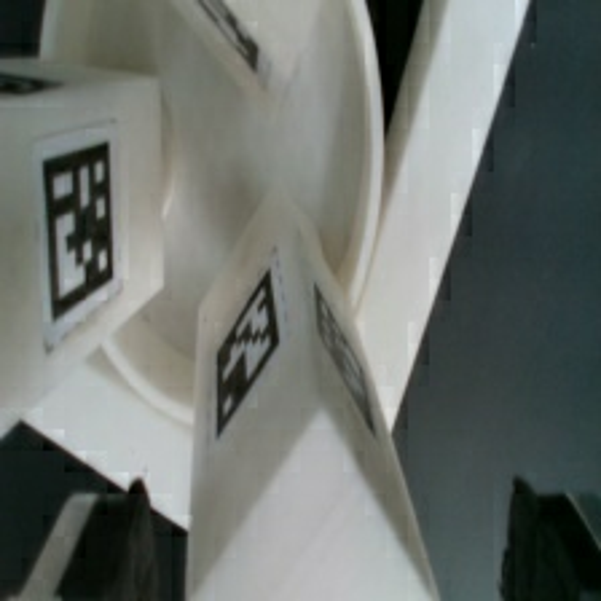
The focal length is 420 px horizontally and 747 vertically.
Q: What's the range from the camera to the point at (299, 390)?
Options: 3.1 in | 1.9 in
A: 3.1 in
Q: Estimate how far from the lens the point at (368, 272) is.
Options: 5.1 in | 2.7 in
A: 5.1 in
Q: Estimate the real-world distance between the point at (299, 390) and the point at (87, 342).
Options: 4.1 in | 2.1 in
A: 2.1 in
Q: Can you measure the point at (368, 272) to the point at (360, 146)?
Options: 0.5 in | 0.9 in | 1.7 in | 0.3 in
A: 0.9 in
Q: Camera-to-point at (427, 495) range?
Options: 3.1 in | 6.9 in | 4.6 in | 2.1 in
A: 6.9 in
